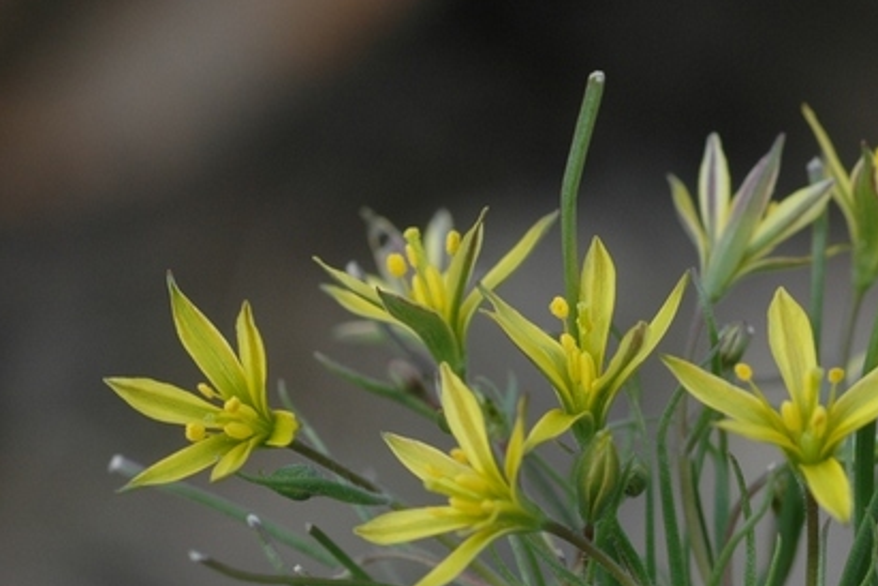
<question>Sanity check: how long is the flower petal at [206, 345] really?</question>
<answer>0.5 inches</answer>
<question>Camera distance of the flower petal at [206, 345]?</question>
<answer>6.5 inches</answer>
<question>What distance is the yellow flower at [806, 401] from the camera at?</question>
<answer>6.0 inches</answer>
